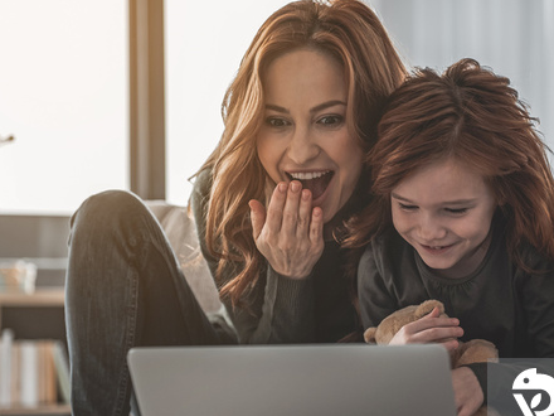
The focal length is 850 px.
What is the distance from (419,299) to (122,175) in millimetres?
2580

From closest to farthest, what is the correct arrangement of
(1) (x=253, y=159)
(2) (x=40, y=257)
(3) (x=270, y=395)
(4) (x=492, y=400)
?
(3) (x=270, y=395)
(4) (x=492, y=400)
(1) (x=253, y=159)
(2) (x=40, y=257)

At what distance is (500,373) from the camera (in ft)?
2.98

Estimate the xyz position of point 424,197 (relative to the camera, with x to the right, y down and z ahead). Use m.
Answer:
(0.17, -0.01, 0.98)

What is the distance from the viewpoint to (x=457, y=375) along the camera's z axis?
0.90 metres

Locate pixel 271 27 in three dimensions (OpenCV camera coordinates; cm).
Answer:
(-1, -24, 112)

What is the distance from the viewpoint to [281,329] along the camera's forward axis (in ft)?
3.71

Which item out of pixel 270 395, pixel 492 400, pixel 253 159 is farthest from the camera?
pixel 253 159

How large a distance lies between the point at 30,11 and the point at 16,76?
266mm

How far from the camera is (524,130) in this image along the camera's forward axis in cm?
100

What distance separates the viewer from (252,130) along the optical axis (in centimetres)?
109

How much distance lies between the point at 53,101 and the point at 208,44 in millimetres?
665

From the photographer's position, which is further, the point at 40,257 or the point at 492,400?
the point at 40,257

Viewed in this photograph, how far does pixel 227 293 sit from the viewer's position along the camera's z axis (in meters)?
1.21

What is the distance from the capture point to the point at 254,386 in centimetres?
70

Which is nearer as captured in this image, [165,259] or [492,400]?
[492,400]

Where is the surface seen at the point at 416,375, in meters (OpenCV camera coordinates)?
(0.11, 0.13, 0.66)

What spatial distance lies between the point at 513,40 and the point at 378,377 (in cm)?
195

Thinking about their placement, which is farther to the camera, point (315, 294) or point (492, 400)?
point (315, 294)

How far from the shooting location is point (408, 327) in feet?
2.96

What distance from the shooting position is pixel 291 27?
1.11 metres

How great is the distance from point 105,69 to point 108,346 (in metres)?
2.52

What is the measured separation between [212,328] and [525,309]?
46 cm
